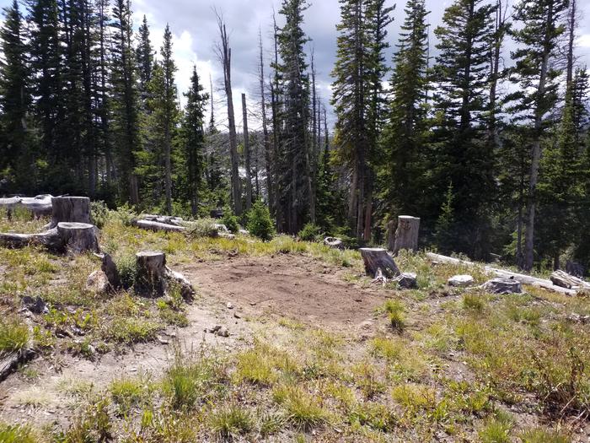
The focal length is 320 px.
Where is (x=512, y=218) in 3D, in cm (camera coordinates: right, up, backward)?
(1676, 19, -2473)

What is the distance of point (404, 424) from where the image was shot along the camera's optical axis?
11.5ft

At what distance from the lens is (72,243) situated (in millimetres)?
7250

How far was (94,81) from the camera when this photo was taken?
90.5ft

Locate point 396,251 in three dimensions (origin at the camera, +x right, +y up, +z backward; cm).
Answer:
(387, -113, -1227)

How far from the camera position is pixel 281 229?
2869cm

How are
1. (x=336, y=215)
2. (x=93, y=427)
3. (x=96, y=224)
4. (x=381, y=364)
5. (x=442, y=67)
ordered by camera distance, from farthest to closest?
(x=336, y=215) > (x=442, y=67) > (x=96, y=224) > (x=381, y=364) > (x=93, y=427)

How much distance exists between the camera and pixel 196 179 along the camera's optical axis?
99.2 feet

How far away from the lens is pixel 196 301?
6.34 meters

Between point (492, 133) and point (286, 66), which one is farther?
point (286, 66)

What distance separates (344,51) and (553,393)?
22370 mm

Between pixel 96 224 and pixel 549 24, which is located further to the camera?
pixel 549 24

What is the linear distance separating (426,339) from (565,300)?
4.90m

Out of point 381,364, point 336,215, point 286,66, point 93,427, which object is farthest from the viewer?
point 336,215

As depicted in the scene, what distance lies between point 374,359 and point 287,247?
6.83m

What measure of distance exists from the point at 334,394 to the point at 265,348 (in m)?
1.23

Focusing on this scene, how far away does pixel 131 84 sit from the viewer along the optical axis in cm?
2731

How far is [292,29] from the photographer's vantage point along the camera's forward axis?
23.8m

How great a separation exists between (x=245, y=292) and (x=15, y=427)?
5001mm

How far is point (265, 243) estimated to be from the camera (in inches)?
474

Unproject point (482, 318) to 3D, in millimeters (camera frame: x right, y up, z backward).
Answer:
(3802, -1965, -6520)

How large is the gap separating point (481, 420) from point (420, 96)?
22182mm
